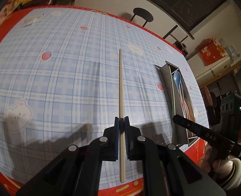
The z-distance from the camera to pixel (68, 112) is 5.8 inches.
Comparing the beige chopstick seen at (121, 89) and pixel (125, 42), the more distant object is pixel (125, 42).
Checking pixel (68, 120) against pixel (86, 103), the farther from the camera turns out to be pixel (86, 103).
